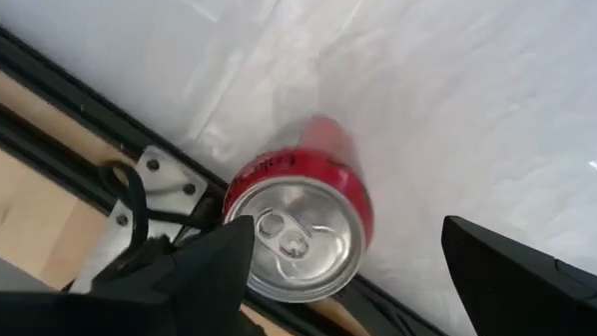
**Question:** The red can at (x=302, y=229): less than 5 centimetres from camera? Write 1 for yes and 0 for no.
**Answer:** 0

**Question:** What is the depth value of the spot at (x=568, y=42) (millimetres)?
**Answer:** approx. 199 millimetres

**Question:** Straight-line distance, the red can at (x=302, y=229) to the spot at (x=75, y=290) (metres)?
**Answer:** approx. 0.246 metres

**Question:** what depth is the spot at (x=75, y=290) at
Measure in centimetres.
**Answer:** approx. 26.2 centimetres

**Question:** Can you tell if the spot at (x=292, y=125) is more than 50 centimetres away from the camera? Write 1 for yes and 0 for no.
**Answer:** 0

